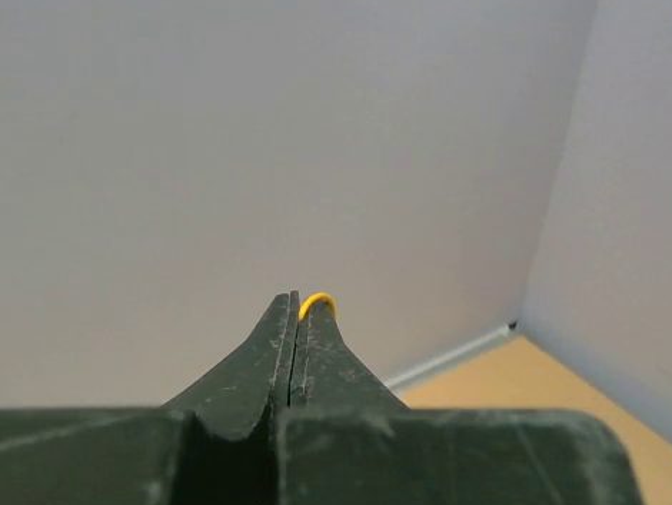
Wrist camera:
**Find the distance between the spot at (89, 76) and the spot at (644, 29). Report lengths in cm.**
It's about 67.1 cm.

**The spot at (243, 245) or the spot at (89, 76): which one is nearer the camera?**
The spot at (89, 76) is closer to the camera.

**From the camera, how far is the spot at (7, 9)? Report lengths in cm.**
Maybe 39.8 cm.

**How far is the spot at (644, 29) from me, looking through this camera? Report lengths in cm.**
Maybe 71.7 cm.

